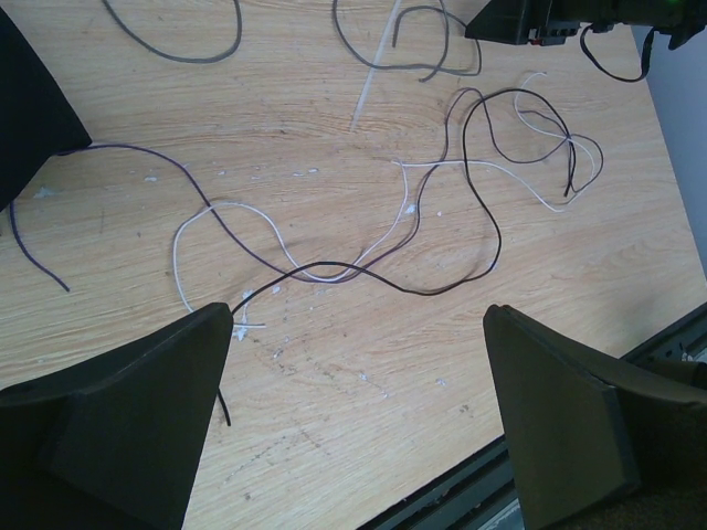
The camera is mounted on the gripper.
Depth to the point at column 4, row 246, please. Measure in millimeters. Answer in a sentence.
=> The distance from the camera to the point at column 4, row 246 is 271 mm.
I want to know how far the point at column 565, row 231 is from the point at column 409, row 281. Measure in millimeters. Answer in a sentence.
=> The Euclidean distance from the point at column 565, row 231 to the point at column 409, row 281 measures 248 mm.
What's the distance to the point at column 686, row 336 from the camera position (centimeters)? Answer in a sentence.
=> In this image, the depth of the point at column 686, row 336 is roughly 62.3 cm.
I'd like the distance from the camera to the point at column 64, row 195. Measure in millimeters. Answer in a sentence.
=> The point at column 64, row 195 appears at a camera distance of 290 mm.
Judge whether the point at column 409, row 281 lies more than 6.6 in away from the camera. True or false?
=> True
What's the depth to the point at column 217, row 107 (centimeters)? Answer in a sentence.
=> The estimated depth of the point at column 217, row 107 from the camera is 34.9 cm.
